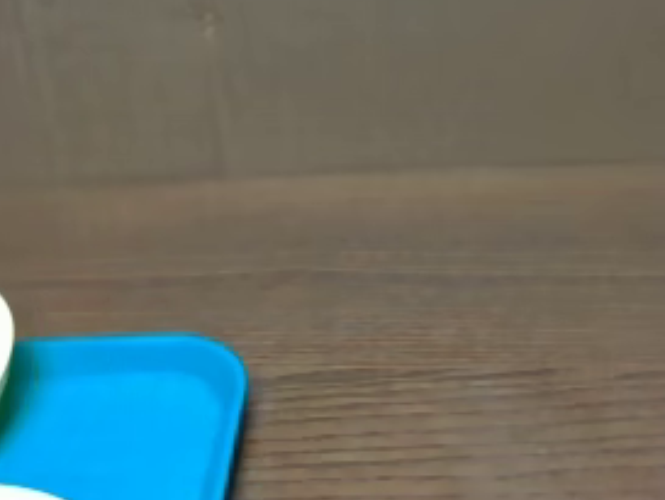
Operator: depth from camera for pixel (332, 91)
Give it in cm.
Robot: 60.2 centimetres
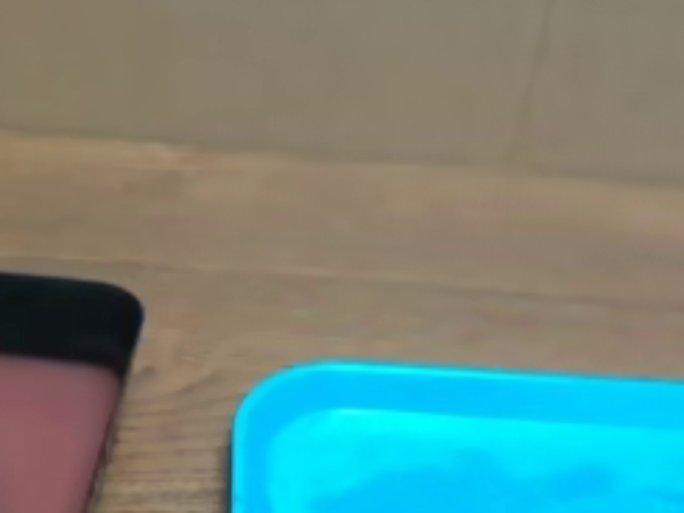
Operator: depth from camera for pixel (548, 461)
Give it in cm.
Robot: 37.0 centimetres
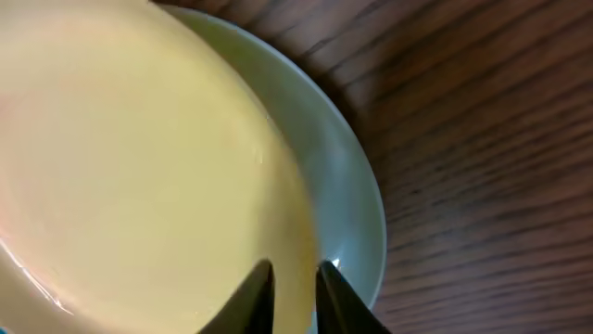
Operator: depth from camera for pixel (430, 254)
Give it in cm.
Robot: 13.4 centimetres
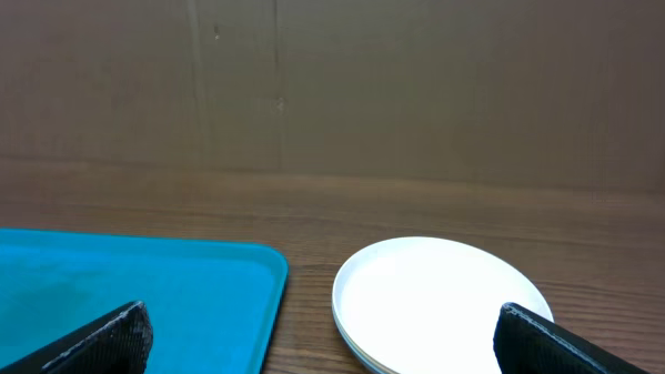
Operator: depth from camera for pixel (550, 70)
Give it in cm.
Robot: 52.5 centimetres
